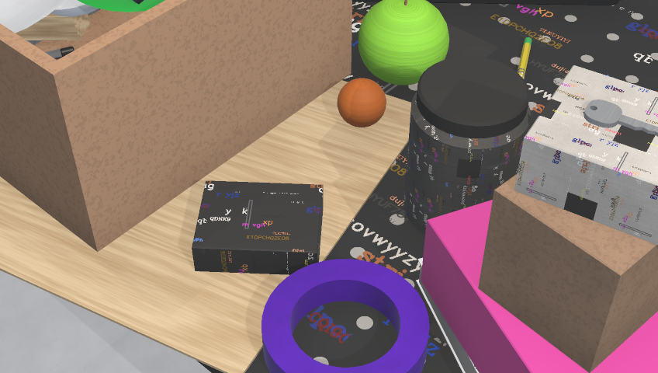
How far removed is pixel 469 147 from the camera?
672mm

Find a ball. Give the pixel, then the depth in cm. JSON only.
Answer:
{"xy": [361, 102], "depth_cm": 81.6}

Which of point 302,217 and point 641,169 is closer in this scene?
point 641,169

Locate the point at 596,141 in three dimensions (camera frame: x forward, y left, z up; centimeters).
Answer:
(50.9, -14.1, 2.4)

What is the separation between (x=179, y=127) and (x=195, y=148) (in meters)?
0.032

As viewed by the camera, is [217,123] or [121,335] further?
[121,335]

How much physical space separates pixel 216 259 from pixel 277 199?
0.069 meters

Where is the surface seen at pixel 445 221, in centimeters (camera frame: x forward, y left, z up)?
(64.5, -7.8, -2.3)

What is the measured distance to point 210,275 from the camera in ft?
2.375

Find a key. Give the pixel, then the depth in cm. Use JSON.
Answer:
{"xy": [614, 116], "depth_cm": 51.8}

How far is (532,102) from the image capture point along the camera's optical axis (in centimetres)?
87.5

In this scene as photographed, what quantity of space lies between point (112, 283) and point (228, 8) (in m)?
0.223

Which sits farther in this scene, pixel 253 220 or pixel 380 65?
pixel 380 65

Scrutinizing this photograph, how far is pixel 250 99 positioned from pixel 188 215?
0.363 feet

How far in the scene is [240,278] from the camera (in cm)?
72.2

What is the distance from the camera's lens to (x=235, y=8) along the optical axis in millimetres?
731

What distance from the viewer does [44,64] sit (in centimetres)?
63.2

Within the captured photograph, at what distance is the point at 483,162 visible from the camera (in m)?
0.681

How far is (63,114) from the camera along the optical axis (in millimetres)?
647
